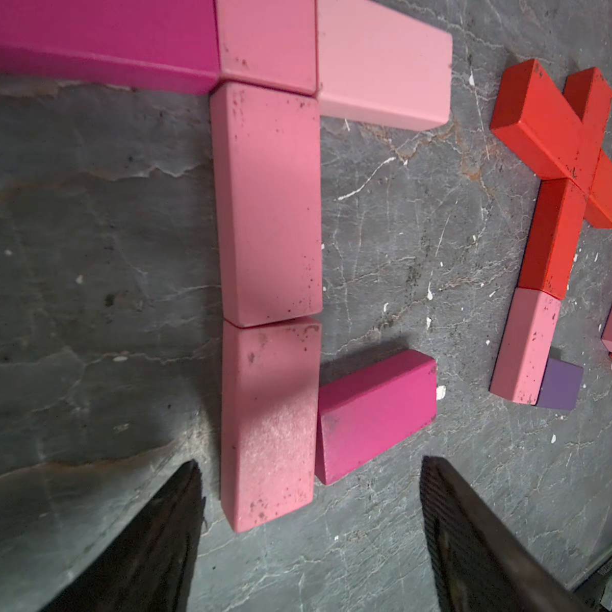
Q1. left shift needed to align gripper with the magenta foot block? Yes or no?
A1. no

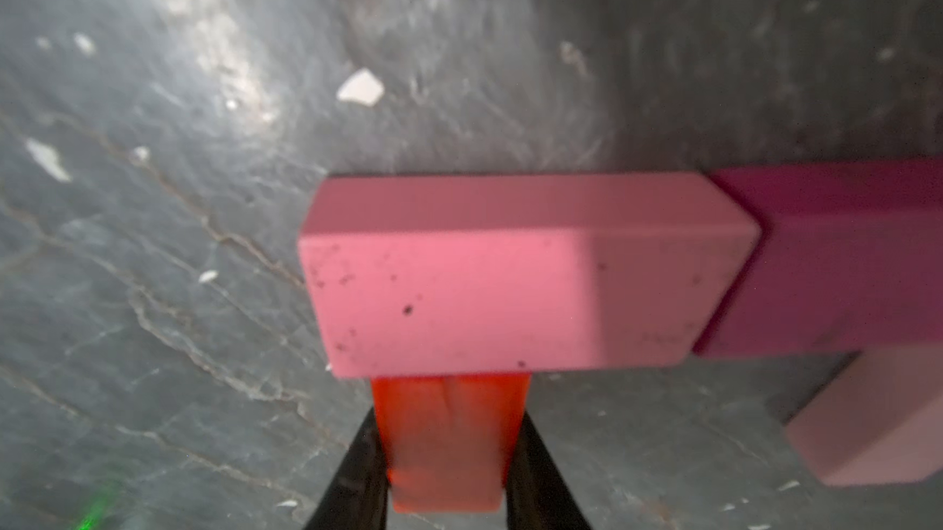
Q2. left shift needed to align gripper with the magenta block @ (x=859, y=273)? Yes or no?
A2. no

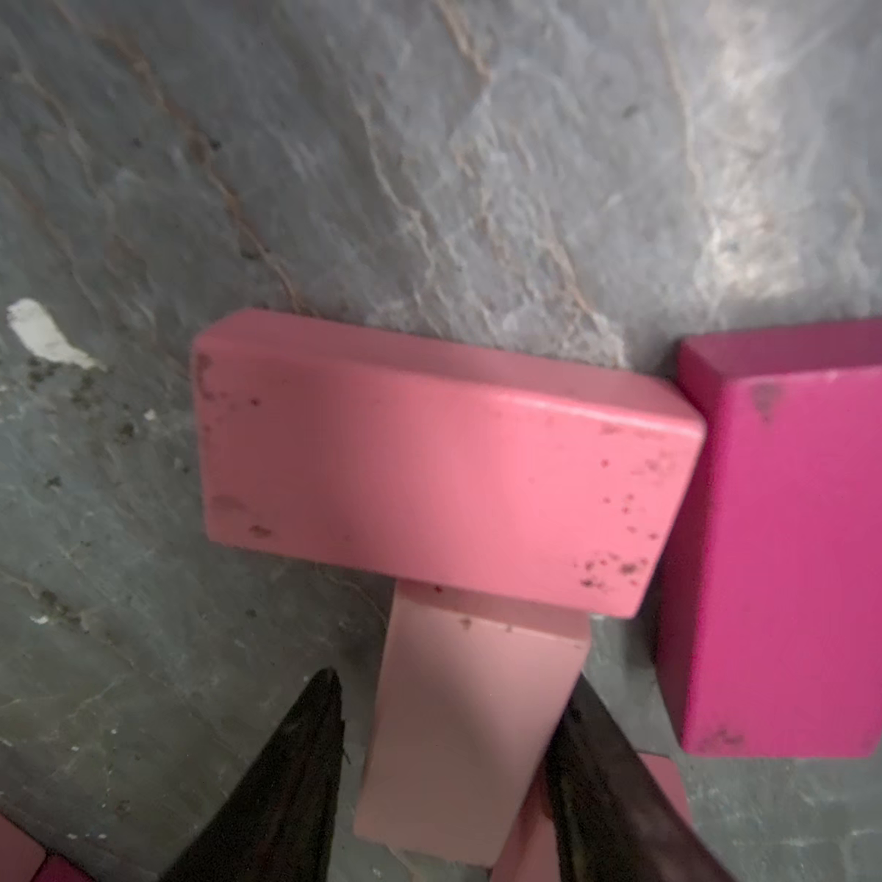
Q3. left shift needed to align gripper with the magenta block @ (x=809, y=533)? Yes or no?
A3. no

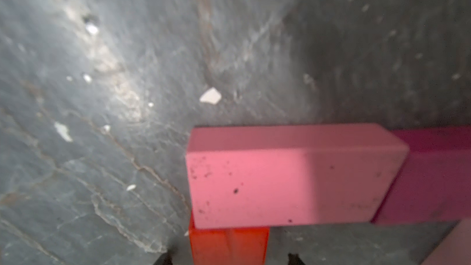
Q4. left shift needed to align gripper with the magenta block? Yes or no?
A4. no

